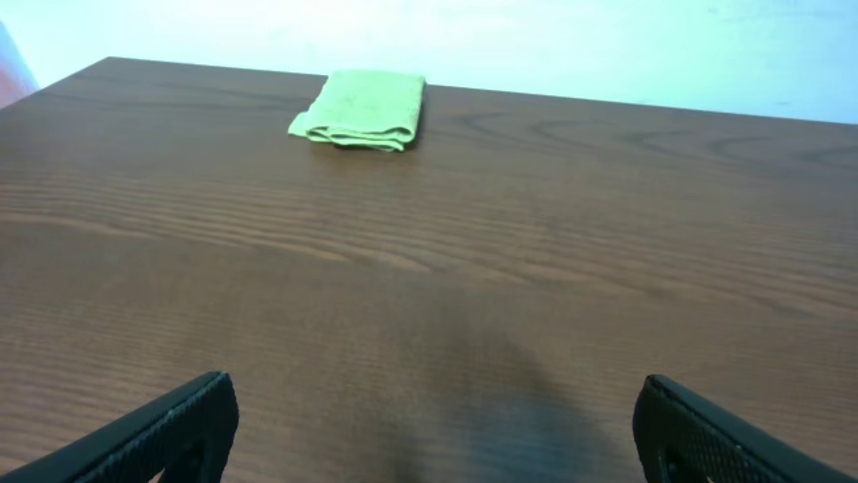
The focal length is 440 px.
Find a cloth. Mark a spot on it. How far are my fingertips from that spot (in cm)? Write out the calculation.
Where the fingertips would meet: pixel (427, 397), depth: about 9.5 cm
Cloth: pixel (362, 113), depth: about 45.6 cm
Ahead = object depth - fingertip depth = 45.6 - 9.5 = 36.1 cm
Right of the fingertips: about -7.2 cm
Down from the fingertips: about -16.9 cm
Distance = sqrt(ahead^2 + right^2 + down^2) = sqrt(36.1^2 + (-7.2)^2 + (-16.9)^2) = 40.5 cm
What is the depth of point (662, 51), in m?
0.551
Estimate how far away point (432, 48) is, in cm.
58.5
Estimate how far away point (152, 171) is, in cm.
41.1
